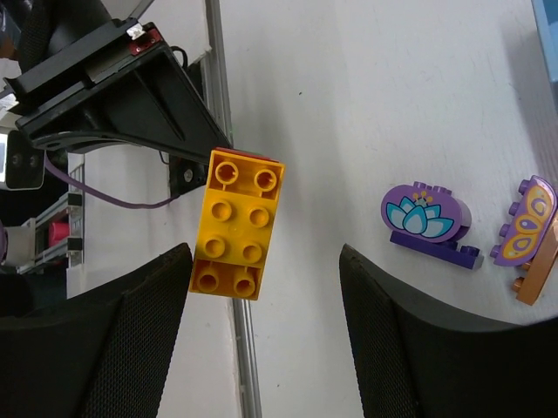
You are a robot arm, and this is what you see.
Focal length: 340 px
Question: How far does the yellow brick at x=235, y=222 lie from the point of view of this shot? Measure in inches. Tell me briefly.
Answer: The distance from the camera to the yellow brick at x=235, y=222 is 5.7 inches.

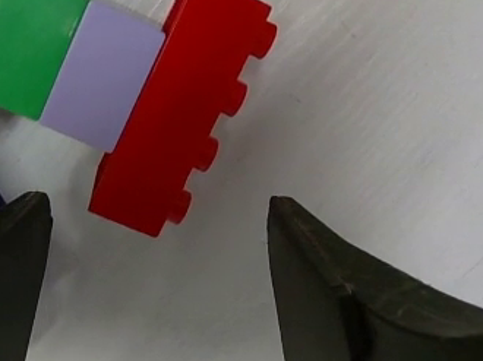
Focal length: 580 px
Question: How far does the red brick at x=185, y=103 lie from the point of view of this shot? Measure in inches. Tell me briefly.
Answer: The distance from the camera to the red brick at x=185, y=103 is 5.4 inches.

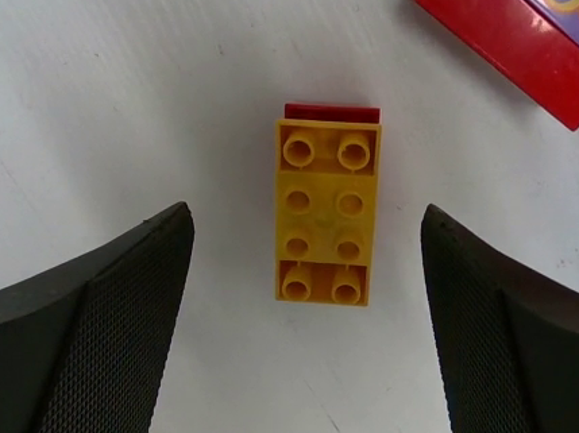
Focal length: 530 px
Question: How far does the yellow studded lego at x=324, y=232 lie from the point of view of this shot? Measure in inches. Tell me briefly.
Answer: The distance from the camera to the yellow studded lego at x=324, y=232 is 6.6 inches.

